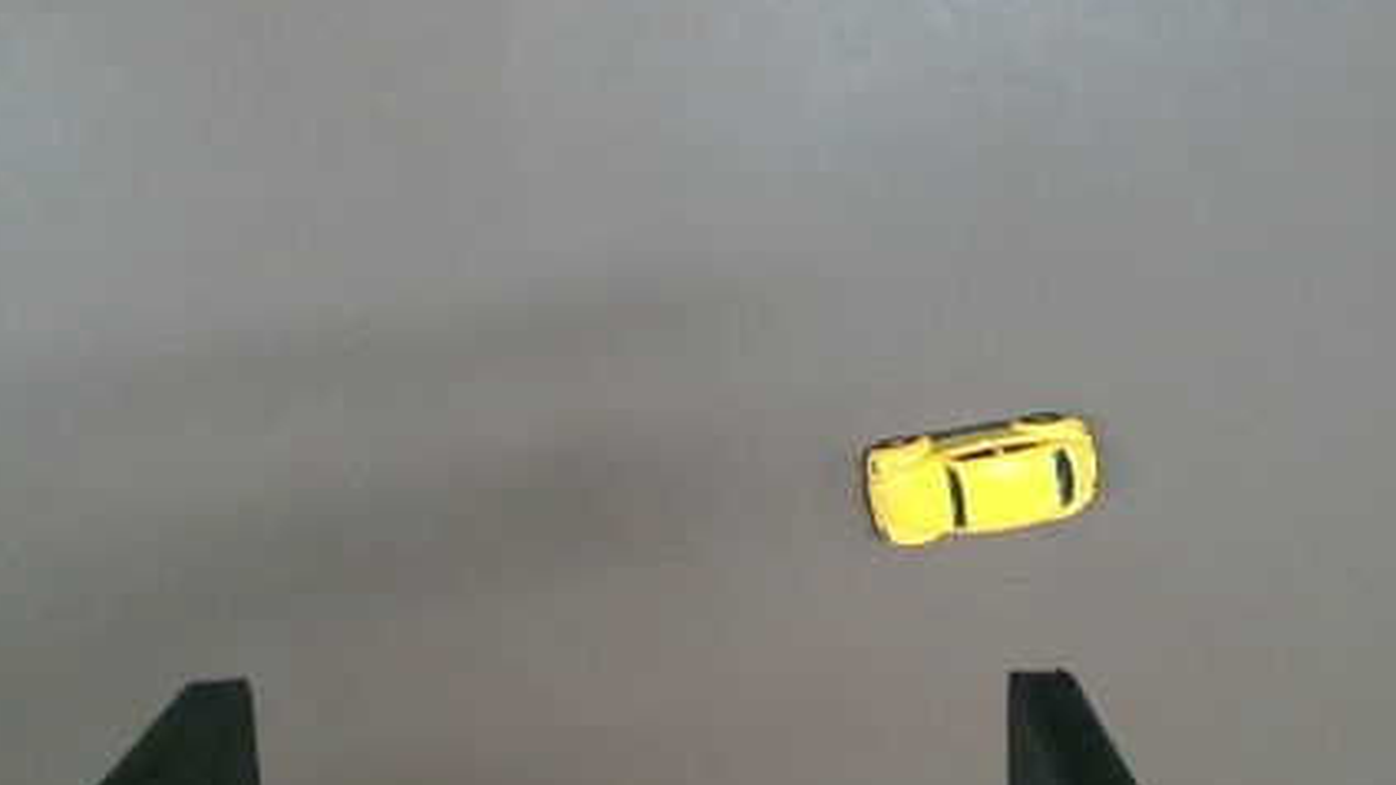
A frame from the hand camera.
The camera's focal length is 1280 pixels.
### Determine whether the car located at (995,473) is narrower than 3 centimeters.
No

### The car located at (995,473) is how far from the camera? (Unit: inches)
22.5

